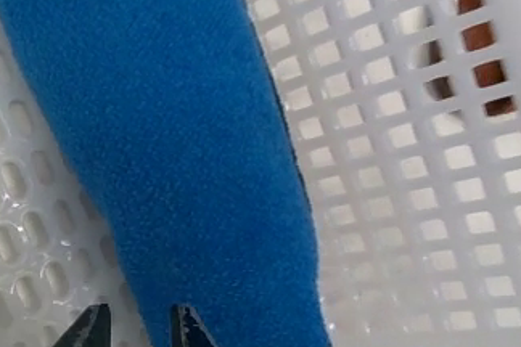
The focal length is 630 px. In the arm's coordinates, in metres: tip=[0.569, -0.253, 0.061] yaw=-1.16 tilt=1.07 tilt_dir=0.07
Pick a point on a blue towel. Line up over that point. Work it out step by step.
Blue towel: pixel (150, 124)
Spot straight below the gripper: (70, 307)
Offset right in the image ≈ 0.002 m
Offset up in the image ≈ 0.046 m
Image right, in the arm's axes = (cos(yaw), sin(yaw)) = (cos(-1.16), sin(-1.16)) = (0.399, -0.917)
Image up, in the arm's axes = (-sin(yaw), cos(yaw)) = (0.917, 0.399)
Move = offset right × image right + offset up × image up = 0.002 × (0.399, -0.917) + 0.046 × (0.917, 0.399) = (0.043, 0.017) m
New position = tip + move = (0.569, -0.253) + (0.043, 0.017) = (0.612, -0.236) m
Length of the move = √(0.043² + 0.017²) = 0.046 m
Lined up before moving (within 0.02 m)? 0.046 ≥ 0.02, so no
